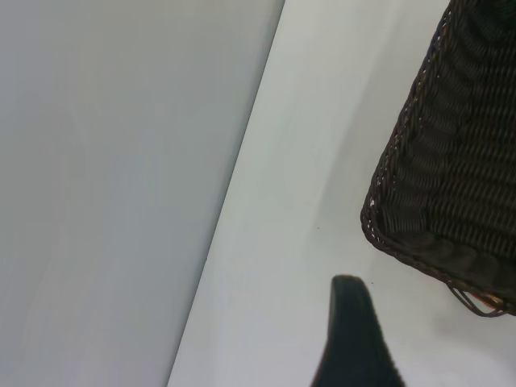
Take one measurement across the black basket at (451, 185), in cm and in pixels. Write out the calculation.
Actual size ≈ 24.1 cm
Edge pixels: (438, 25), (438, 279)
Size in pixels = 279 - 25 = 254 px
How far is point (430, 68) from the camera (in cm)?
47.3
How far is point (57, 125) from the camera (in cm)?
55.5
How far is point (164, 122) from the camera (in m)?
0.656
